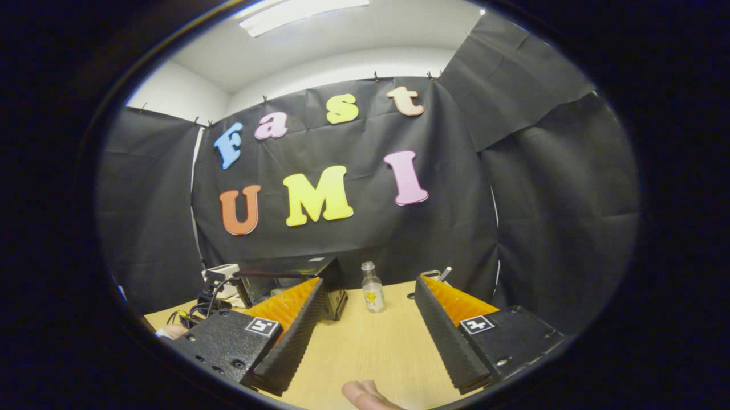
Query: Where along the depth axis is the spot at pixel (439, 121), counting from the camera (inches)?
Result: 33.9 in
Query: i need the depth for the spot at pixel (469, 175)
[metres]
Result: 0.799 m
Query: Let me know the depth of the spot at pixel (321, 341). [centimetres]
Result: 34.3 cm
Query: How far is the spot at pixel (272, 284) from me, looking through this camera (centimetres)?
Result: 63.4 cm
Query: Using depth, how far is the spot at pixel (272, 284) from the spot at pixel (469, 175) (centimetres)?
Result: 107.3 cm
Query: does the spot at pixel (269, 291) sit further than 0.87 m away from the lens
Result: no
